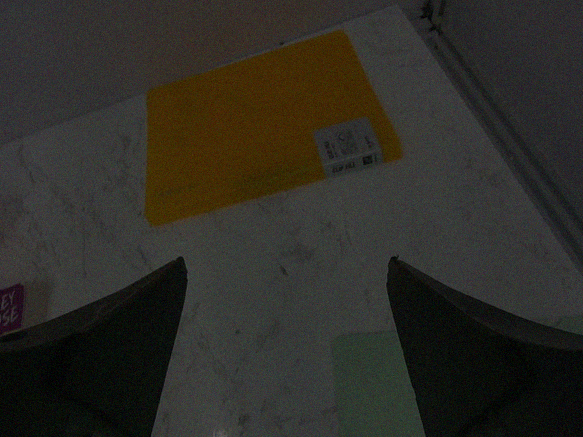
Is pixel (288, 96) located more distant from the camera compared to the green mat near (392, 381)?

yes

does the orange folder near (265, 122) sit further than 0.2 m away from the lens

yes

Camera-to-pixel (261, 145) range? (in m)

0.454 m

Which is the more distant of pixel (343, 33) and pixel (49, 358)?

pixel (343, 33)

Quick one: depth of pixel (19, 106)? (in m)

0.508 m

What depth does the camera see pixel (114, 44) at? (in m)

0.470 m

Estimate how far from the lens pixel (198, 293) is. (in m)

0.399 m

